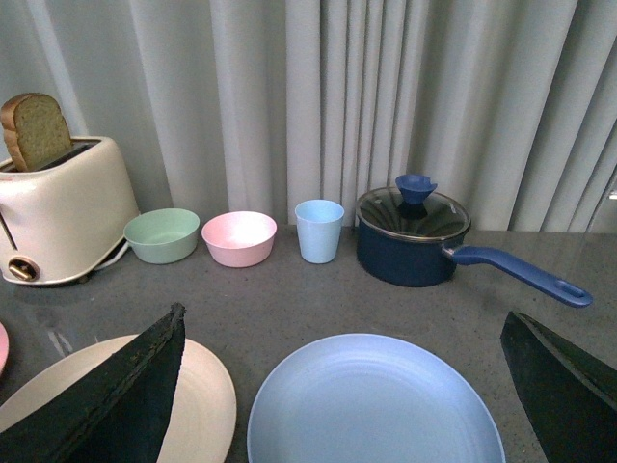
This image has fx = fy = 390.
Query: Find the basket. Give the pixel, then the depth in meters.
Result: Basket not visible.
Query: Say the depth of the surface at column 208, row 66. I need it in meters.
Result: 0.607 meters.
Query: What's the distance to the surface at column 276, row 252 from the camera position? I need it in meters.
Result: 0.636 meters.
